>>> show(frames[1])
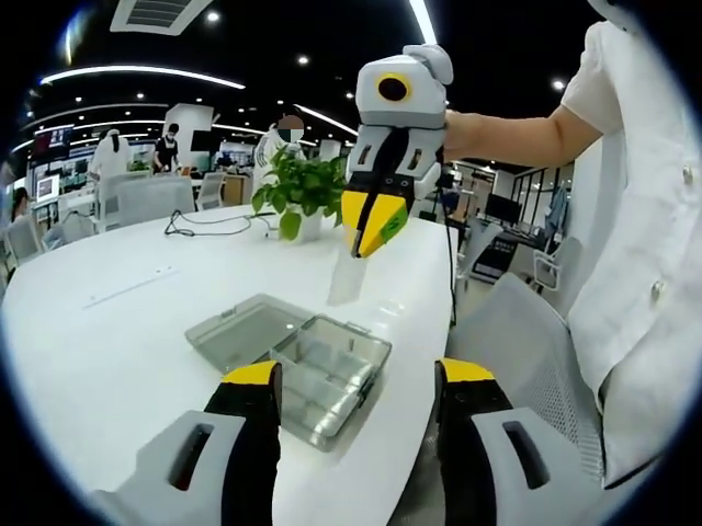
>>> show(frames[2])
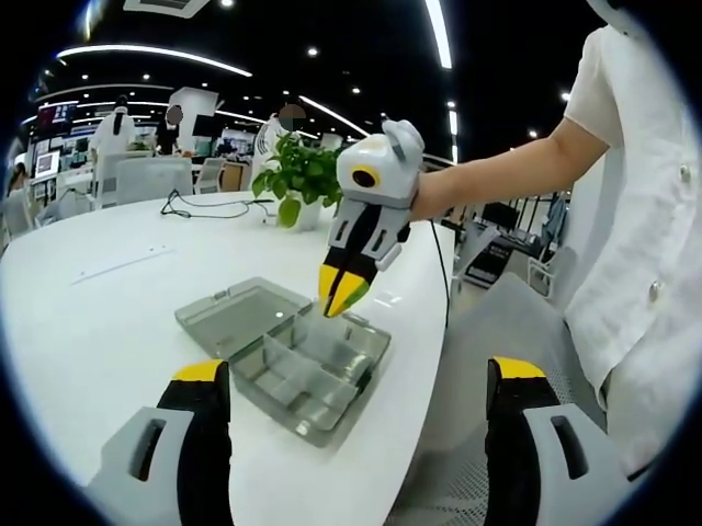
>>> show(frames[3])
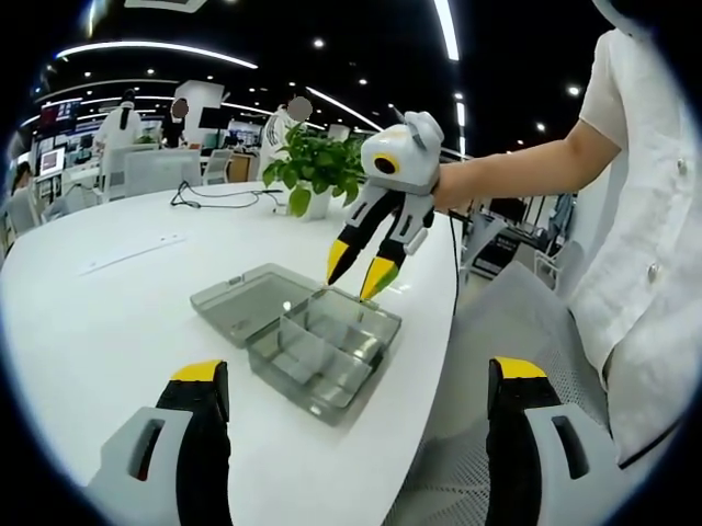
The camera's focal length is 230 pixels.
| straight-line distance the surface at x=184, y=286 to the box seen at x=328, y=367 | 26.0 cm |
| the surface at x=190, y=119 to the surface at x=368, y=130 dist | 426.4 cm |
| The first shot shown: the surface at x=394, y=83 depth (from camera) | 13.8 cm |
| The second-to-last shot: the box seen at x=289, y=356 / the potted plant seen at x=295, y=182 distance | 55.3 cm |
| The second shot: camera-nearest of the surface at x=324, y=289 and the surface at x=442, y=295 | the surface at x=324, y=289 |
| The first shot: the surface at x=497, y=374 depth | 21.5 cm |
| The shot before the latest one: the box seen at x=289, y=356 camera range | 21.2 cm |
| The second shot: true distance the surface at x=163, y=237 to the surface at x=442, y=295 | 72.9 cm |
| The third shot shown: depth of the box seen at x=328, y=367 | 24.6 cm |
